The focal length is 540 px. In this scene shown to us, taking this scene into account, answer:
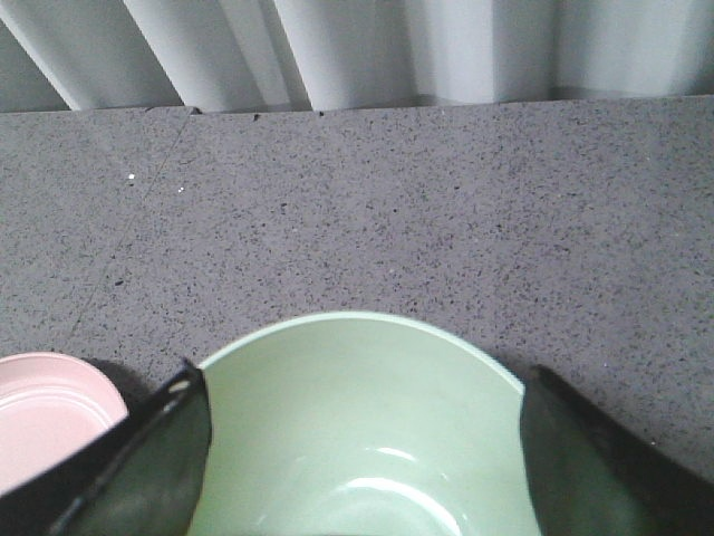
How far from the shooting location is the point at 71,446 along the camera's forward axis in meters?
0.342

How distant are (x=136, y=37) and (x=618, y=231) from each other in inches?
17.67

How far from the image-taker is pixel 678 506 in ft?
0.213

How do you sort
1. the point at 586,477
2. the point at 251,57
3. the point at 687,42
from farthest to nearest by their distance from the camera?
the point at 251,57 > the point at 687,42 > the point at 586,477

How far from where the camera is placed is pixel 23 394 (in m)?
0.369

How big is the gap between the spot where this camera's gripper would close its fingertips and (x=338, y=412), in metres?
0.172

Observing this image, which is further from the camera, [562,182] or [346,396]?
[562,182]

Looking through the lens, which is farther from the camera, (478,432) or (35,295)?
(35,295)

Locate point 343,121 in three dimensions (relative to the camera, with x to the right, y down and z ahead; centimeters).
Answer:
(-1.6, -12.0, 48.7)

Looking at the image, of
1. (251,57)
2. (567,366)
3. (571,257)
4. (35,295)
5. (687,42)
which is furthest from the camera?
(251,57)

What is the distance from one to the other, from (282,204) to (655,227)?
26.8 cm

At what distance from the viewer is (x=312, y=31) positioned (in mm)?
445

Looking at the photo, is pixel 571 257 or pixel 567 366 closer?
pixel 567 366

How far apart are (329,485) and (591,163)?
0.934ft

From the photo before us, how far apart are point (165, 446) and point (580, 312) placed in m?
0.289

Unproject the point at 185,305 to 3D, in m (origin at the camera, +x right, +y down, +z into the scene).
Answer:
(-0.127, 0.036, 0.397)

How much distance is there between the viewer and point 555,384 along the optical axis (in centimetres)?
10.0

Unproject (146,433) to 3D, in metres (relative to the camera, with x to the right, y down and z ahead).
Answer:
(-0.034, 0.028, 0.087)

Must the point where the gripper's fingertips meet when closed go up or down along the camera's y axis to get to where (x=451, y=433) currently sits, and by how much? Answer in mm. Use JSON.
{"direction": "down", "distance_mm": 53}

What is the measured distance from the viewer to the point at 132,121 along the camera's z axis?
558 millimetres

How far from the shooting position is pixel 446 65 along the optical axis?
18.18 inches

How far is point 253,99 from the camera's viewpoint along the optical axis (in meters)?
0.544

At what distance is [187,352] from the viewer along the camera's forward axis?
1.219ft

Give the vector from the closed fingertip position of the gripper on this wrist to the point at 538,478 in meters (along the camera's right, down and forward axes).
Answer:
(0.033, 0.010, -0.014)

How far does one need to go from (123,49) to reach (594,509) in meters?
0.568

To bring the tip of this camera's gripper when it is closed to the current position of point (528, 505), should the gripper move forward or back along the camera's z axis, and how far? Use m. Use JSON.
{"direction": "forward", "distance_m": 0.104}

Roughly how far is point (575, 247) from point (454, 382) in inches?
6.45
